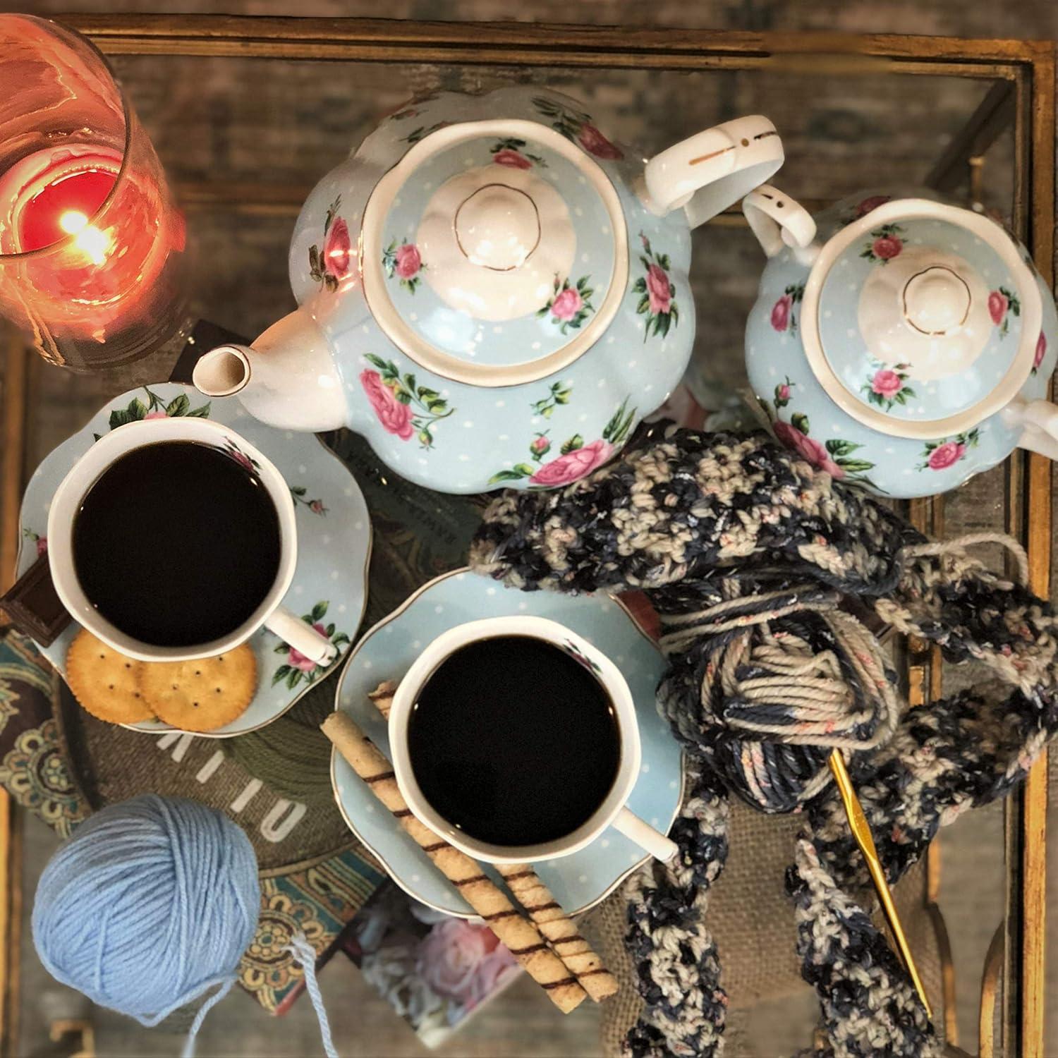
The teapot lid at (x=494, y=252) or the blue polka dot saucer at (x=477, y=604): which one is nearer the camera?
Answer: The closer one is the teapot lid.
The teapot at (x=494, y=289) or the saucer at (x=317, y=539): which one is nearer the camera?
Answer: The closer one is the teapot.
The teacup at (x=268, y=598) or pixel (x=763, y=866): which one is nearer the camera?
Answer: The closer one is the teacup at (x=268, y=598).
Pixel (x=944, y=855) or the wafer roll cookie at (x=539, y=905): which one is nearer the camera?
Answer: The closer one is the wafer roll cookie at (x=539, y=905).
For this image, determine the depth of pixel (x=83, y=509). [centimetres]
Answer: Approximately 62.2 centimetres.
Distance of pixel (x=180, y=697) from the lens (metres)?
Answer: The depth is 0.656 metres.
